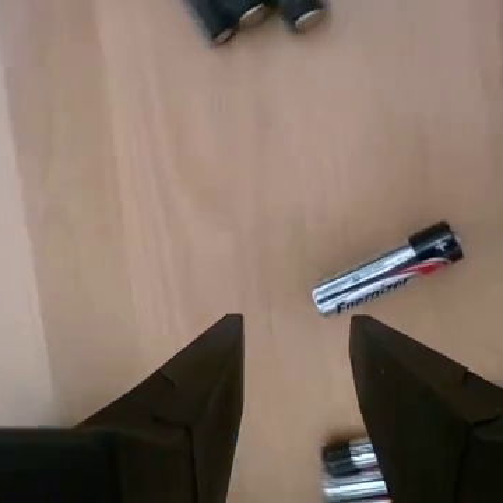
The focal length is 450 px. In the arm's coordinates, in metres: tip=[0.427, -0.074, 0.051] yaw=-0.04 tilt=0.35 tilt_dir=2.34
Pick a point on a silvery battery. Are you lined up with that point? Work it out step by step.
Silvery battery: pixel (387, 273)
Where the gripper would land: (329, 297)
Offset right in the picture ~ 0.019 m
Offset up in the picture ~ 0.009 m
Picture right, in the arm's axes = (cos(yaw), sin(yaw)) = (cos(-0.04), sin(-0.04)) = (0.999, -0.040)
Picture up, in the arm's axes = (-sin(yaw), cos(yaw)) = (0.040, 0.999)
Move = offset right * picture right + offset up * picture up = 0.019 * (0.999, -0.040) + 0.009 * (0.040, 0.999) = (0.019, 0.008) m
New position = tip + move = (0.427, -0.074) + (0.019, 0.008) = (0.446, -0.066) m
Distance to move = sqrt(0.019**2 + 0.008**2) = 0.021 m
Lined up (within 0.02 m)? 0.021 >= 0.02, so no
